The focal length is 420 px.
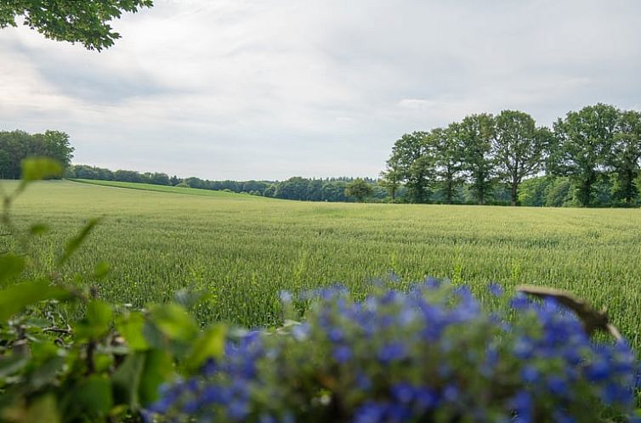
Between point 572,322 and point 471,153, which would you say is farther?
point 471,153

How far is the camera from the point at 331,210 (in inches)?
877

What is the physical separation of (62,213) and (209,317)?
17.4 metres

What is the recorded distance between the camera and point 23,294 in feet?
2.53

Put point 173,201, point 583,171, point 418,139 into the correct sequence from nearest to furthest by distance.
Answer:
1. point 173,201
2. point 583,171
3. point 418,139

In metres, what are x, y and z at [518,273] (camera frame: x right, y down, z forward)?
(2.72, 0.85, 5.73)

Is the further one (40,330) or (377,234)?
(377,234)

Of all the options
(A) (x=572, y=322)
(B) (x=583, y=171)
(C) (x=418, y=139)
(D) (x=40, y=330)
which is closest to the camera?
(A) (x=572, y=322)

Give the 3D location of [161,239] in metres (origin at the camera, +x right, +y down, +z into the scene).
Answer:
(-3.50, 0.62, 9.15)

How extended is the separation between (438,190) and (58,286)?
202 ft

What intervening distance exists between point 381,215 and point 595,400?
16488 millimetres

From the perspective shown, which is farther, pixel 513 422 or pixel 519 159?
pixel 519 159

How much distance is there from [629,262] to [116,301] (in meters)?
7.77

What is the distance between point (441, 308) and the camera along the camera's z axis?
31.8 inches

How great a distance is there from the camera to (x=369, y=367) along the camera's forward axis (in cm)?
67

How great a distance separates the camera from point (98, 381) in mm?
762

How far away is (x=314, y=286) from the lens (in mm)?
4594

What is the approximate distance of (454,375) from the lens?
688mm

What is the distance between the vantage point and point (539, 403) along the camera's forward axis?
709 millimetres

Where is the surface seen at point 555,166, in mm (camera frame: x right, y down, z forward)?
(27514, -5224, 48812)

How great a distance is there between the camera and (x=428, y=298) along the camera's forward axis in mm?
766

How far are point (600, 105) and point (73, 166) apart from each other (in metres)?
76.5

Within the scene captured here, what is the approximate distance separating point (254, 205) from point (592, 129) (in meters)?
43.2
